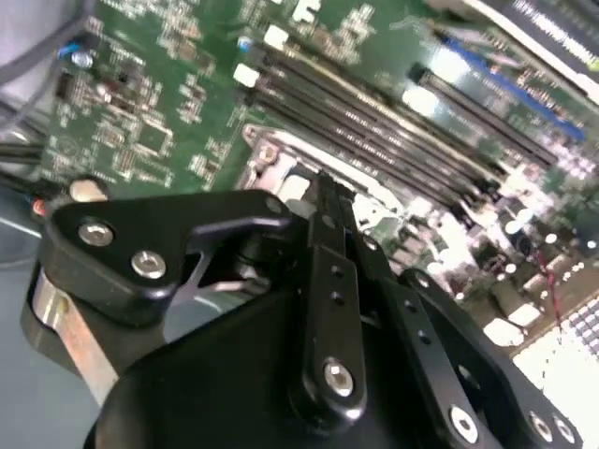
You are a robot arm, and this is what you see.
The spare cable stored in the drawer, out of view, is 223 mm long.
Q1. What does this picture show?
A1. A black robotic gripper with metal screws is positioned over a green circuit board with memory slots and many small electronic components.

Q2. Judging by depth only, is the spot at pixel 140,195 nearer to the viewer than the spot at pixel 89,30? Answer yes or no.
A2. no

Q3. Determine whether the spot at pixel 592,123 is located at a distance greater than 300 millimeters from the camera. Answer yes or no.
A3. no

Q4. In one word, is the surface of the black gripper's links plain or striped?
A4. Plain

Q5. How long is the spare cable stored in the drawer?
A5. 223 mm

Q6. Next: the green motherboard at 140,112 or the spot at pixel 550,279, which is closer to the camera? Answer in a sentence.
A6. Looking at the green motherboard at 140,112 and the spot at pixel 550,279, what sits nearer the lens is the green motherboard at 140,112.

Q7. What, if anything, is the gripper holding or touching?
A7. The fingertips are over the metal-framed area of the circuit board, but it isn't clear whether they are holding or touching anything.

